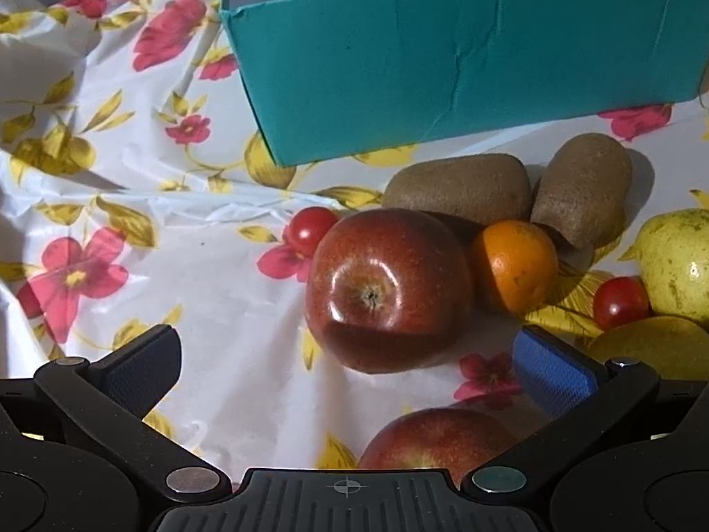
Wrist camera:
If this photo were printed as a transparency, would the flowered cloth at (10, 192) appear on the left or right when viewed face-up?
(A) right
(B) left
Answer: B
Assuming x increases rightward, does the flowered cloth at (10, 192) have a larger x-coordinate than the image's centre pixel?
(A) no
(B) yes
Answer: A
